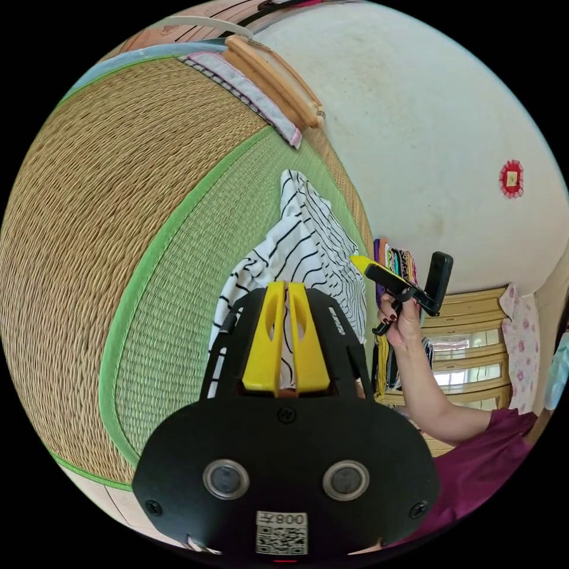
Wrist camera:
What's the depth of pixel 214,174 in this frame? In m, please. 0.174 m
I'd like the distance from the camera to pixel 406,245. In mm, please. 1169 mm
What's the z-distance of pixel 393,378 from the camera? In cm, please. 123.6 cm
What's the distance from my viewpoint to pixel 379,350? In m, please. 0.857 m
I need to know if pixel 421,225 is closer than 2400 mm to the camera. yes
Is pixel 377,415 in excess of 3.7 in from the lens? no
